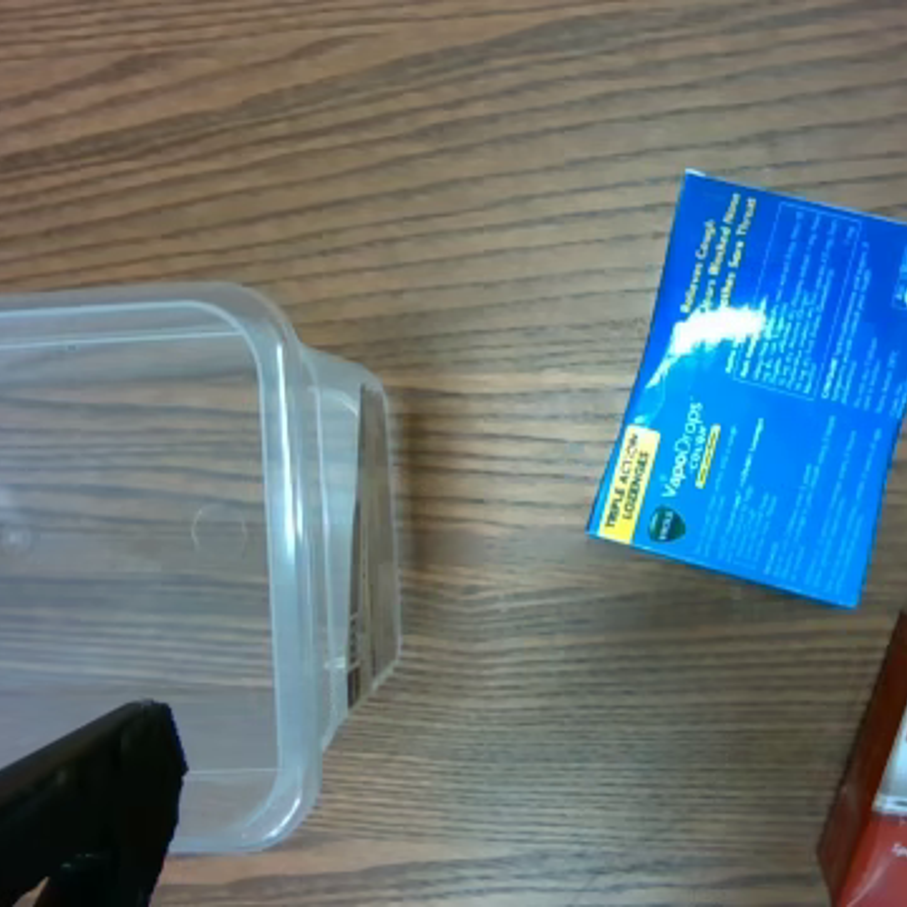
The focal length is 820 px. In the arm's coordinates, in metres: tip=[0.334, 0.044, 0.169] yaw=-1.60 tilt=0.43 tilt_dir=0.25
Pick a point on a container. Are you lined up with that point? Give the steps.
Container: pixel (86, 490)
Where the gripper would land: (626, 544)
Error right in the image: about -0.199 m
Error up in the image: about 0.013 m
Image right, in the arm's axes = (cos(yaw), sin(yaw)) = (cos(-1.60), sin(-1.60)) = (-0.029, -1.000)
Image up, in the arm's axes = (-sin(yaw), cos(yaw)) = (1.000, -0.029)
Move = error right * image right + error up * image up = -0.199 * (-0.029, -1.000) + 0.013 * (1.000, -0.029) = (0.019, 0.199) m
Target = tip + move = (0.334, 0.044) + (0.019, 0.199) = (0.353, 0.243) m
Distance to move = sqrt(0.019^2 + 0.199^2) = 0.200 m
Lined up (within 0.02 m)? 0.200 >= 0.02, so no
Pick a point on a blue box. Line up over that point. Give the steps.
Blue box: pixel (802, 285)
Where the gripper would land: (626, 544)
Error right in the image: about 0.052 m
Error up in the image: about 0.080 m
Image right, in the arm's axes = (cos(yaw), sin(yaw)) = (cos(-1.60), sin(-1.60)) = (-0.029, -1.000)
Image up, in the arm's axes = (-sin(yaw), cos(yaw)) = (1.000, -0.029)
Move = error right * image right + error up * image up = 0.052 * (-0.029, -1.000) + 0.080 * (1.000, -0.029) = (0.078, -0.054) m
Target = tip + move = (0.334, 0.044) + (0.078, -0.054) = (0.412, -0.010) m
Distance to move = sqrt(0.078^2 + (-0.054)^2) = 0.095 m
Lined up to begin with (within 0.02 m)? 0.095 >= 0.02, so no
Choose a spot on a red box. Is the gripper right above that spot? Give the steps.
Red box: pixel (893, 855)
Where the gripper would land: (626, 544)
Error right in the image: about 0.078 m
Error up in the image: about -0.083 m
Image right, in the arm's axes = (cos(yaw), sin(yaw)) = (cos(-1.60), sin(-1.60)) = (-0.029, -1.000)
Image up, in the arm's axes = (-sin(yaw), cos(yaw)) = (1.000, -0.029)
Move = error right * image right + error up * image up = 0.078 * (-0.029, -1.000) + (-0.083) * (1.000, -0.029) = (-0.085, -0.076) m
Target = tip + move = (0.334, 0.044) + (-0.085, -0.076) = (0.249, -0.032) m
Distance to move = sqrt((-0.085)^2 + (-0.076)^2) = 0.114 m
Lined up (within 0.02 m)? 0.114 >= 0.02, so no
